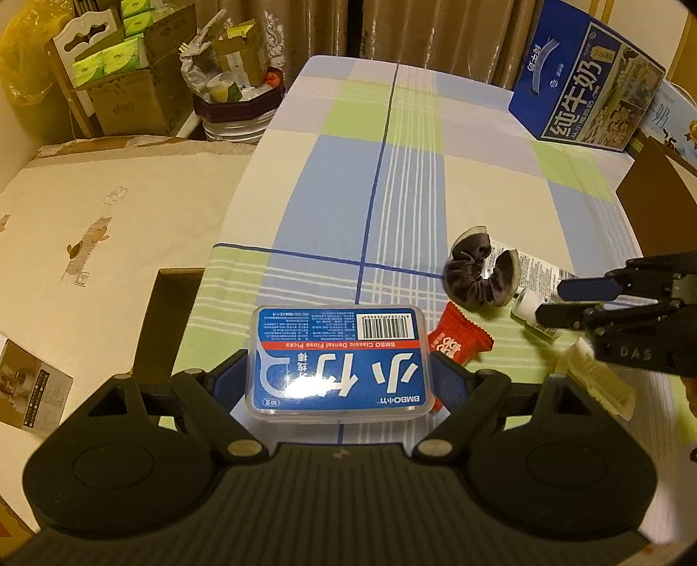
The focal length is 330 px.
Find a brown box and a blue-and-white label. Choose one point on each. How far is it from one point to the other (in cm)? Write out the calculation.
Brown box: pixel (143, 101), depth ~ 70.7 cm
Blue-and-white label: pixel (318, 358), depth ~ 13.8 cm
Gap in the image plane ~ 76.8 cm
Depth gap = 70.7 - 13.8 = 56.9 cm
Total distance = sqrt(gap in the image plane**2 + depth gap**2) = sqrt(76.8**2 + 56.9**2) = 95.6 cm
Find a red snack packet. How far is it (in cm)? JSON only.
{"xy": [456, 337], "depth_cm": 20.4}
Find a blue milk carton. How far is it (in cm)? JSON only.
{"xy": [587, 87], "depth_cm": 30.8}
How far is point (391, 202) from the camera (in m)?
0.30
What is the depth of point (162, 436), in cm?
5.8
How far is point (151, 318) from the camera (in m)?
0.37
